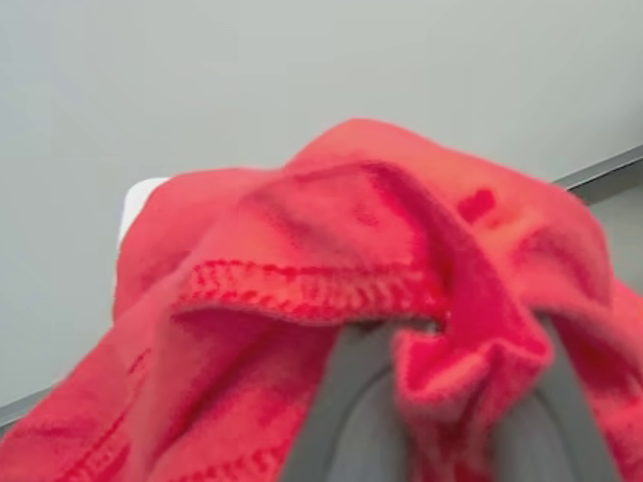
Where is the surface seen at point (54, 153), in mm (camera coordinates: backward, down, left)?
(-537, -64, 186)

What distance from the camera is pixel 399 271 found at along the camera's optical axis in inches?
3.64

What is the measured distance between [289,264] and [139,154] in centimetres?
48.8

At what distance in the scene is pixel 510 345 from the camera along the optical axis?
8.0cm

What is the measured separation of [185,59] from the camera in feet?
1.734

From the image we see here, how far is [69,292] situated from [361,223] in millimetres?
556

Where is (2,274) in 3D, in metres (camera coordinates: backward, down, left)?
(-0.581, 0.024, 0.236)

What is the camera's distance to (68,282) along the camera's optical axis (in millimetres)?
608

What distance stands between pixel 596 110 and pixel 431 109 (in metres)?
0.212

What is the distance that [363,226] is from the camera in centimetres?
9.6

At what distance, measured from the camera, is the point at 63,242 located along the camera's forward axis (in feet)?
1.918

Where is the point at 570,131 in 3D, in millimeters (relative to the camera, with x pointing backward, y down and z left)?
(-727, -118, -266)

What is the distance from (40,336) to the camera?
62.9 centimetres

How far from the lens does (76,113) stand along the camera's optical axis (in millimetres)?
525

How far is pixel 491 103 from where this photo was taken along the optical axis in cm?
66.2

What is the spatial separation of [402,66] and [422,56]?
0.020 metres
